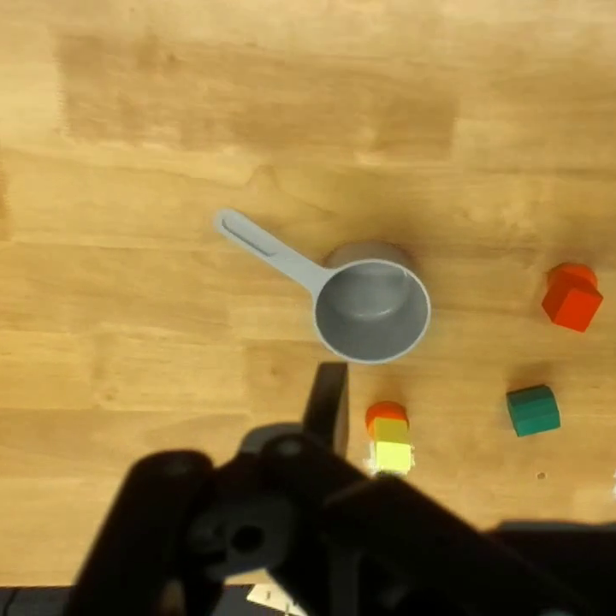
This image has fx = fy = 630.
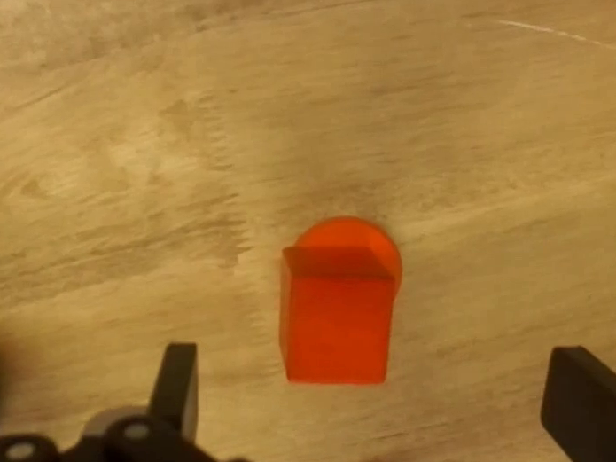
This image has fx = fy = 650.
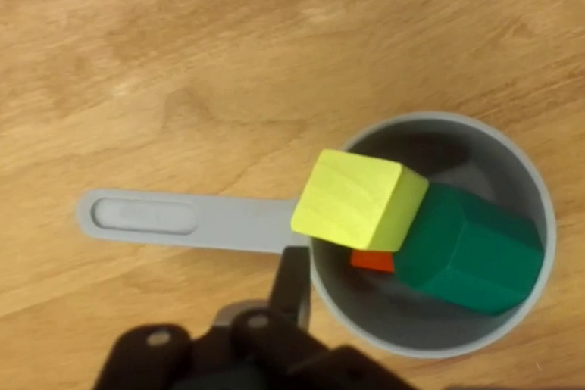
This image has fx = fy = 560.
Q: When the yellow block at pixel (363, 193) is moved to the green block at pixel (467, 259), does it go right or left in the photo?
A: right
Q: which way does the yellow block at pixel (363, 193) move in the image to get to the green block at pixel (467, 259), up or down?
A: down
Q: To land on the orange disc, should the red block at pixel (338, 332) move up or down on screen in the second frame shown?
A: up
